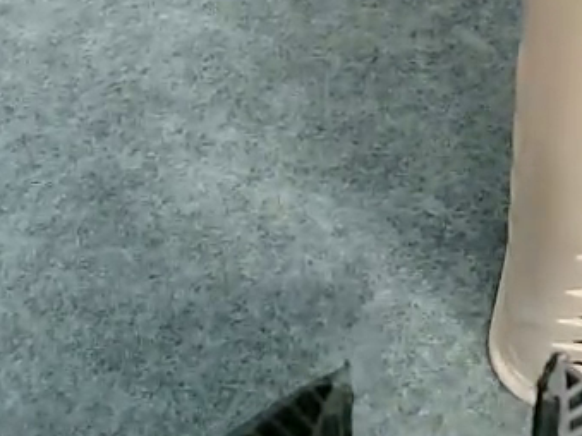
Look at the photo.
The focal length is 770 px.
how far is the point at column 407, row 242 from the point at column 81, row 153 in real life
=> 11.2 centimeters
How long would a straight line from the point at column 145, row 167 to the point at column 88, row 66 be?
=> 4.9 centimeters
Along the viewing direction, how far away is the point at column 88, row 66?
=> 28.2 centimeters
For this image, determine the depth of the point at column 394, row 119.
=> 25.0 centimeters
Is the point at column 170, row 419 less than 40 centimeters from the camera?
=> yep
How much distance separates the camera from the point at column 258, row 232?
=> 23.9 centimeters
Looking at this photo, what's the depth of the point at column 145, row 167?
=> 25.7 centimeters
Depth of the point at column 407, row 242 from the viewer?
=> 22.8 centimeters
